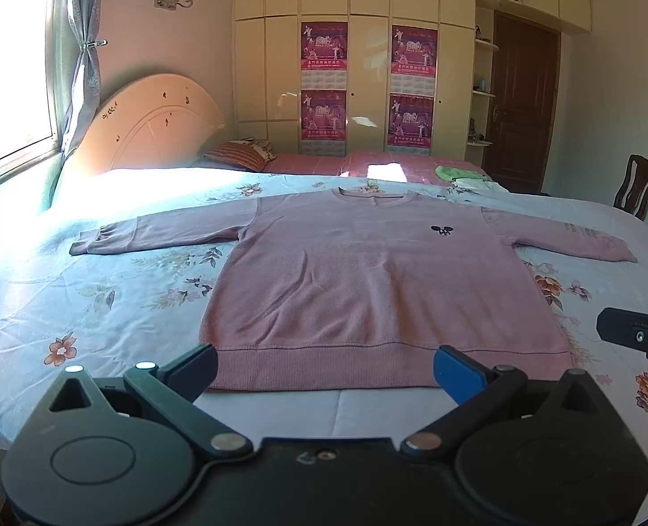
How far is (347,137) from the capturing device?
2718mm

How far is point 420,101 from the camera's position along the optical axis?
249.7 cm

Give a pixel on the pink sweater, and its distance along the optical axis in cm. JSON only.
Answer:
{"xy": [380, 287], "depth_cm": 43.6}

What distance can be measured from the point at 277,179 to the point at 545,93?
343.6cm

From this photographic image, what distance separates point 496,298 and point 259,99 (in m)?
2.73

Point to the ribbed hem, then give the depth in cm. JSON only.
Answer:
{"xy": [327, 367], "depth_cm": 32.7}

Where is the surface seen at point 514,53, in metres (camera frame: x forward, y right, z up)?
(2.441, 1.919, 2.142)

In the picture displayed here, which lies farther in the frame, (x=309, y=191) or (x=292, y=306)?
(x=309, y=191)

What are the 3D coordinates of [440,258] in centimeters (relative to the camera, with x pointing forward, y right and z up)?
(51.5, 18.9, 0.8)

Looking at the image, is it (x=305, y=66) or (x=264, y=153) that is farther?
(x=305, y=66)

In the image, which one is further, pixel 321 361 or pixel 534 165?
pixel 534 165

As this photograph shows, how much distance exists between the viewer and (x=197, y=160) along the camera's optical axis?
1.98 meters

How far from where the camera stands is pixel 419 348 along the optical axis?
1.127 feet

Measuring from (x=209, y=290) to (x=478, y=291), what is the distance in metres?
0.38

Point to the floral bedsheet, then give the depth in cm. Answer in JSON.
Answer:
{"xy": [113, 305], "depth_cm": 40.6}

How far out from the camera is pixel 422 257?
0.51m

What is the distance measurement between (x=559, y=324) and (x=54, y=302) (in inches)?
29.90

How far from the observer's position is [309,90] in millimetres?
2523

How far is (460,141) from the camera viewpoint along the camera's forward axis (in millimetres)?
2635

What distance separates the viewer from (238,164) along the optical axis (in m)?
1.94
